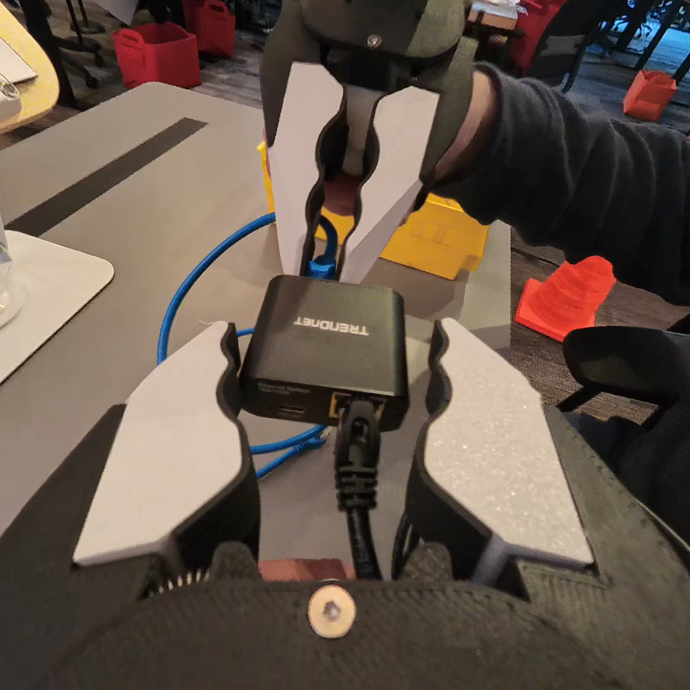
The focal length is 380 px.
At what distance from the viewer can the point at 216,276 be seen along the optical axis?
17.49 inches

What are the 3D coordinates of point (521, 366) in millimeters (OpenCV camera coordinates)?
(642, 83, 1390)

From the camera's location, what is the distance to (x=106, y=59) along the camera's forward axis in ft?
8.62

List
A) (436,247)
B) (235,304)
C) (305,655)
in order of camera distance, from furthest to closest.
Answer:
(436,247), (235,304), (305,655)

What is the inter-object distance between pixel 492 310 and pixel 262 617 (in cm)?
48.1

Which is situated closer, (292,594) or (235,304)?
(292,594)

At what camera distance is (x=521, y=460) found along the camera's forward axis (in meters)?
0.07

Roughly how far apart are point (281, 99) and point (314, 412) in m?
0.13

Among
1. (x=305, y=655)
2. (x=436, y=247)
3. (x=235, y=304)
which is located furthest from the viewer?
(x=436, y=247)

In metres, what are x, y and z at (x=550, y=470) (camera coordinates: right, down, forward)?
(0.040, 0.024, 0.073)

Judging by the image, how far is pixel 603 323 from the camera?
1626 mm

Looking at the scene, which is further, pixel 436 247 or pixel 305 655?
pixel 436 247

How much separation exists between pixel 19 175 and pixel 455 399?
0.68m

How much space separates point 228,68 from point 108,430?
362.2cm

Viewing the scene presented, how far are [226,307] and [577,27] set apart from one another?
2562 mm

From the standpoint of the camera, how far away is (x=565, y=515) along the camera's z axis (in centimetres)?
6.5

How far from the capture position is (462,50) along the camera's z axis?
0.17 meters

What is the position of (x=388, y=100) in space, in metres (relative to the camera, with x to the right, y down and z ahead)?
(0.018, -0.104, 0.163)

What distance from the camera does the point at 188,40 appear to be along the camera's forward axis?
2337 millimetres

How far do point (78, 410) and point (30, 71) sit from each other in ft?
0.95

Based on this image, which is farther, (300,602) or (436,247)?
(436,247)

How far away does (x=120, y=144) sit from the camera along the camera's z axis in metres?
0.60

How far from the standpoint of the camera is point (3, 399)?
12.24 inches
